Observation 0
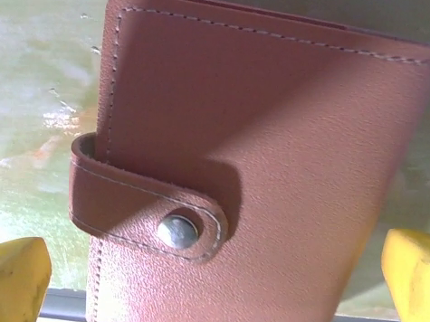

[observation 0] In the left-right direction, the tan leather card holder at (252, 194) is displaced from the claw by 0.008 meters to the right.
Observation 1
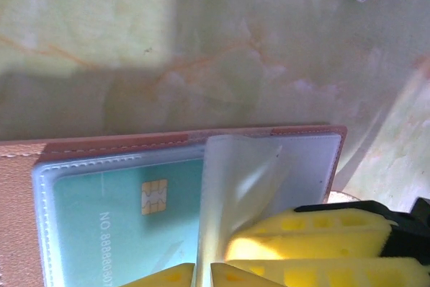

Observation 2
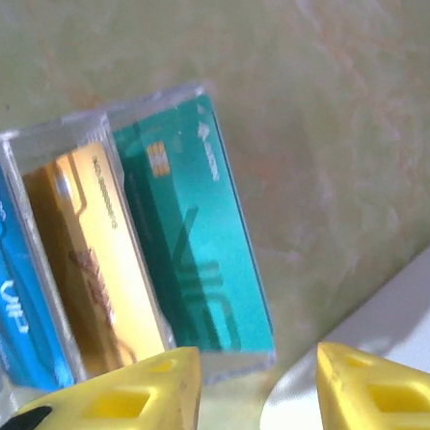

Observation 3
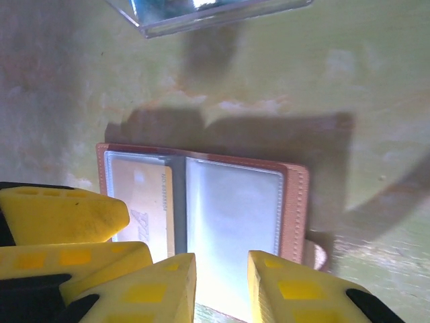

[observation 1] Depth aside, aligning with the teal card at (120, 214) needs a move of 0.026 meters to the left and 0.017 meters up.
